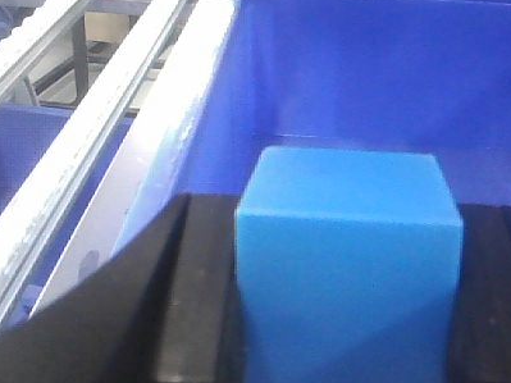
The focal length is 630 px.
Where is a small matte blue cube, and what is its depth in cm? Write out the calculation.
Position in the image: (348, 236)
Edge pixels: (237, 273), (454, 287)
Apparent size = sqrt((454 - 237)**2 + (287 - 273)**2) = 217 px
Real size ~ 3.3 cm
Distance = focal length * real size / apparent size = 630 * 3.3 / 217 = 9.6 cm
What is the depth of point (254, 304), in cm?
9.9
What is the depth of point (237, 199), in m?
0.10
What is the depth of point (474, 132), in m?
0.68
